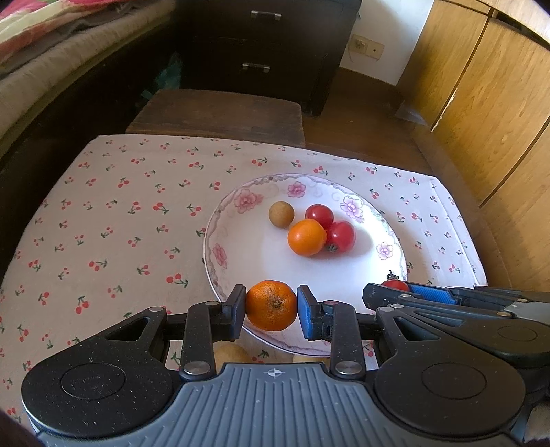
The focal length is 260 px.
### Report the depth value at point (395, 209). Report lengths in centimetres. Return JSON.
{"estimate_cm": 31.8}

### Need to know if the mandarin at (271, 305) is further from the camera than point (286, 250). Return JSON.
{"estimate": false}

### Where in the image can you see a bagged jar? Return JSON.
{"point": null}

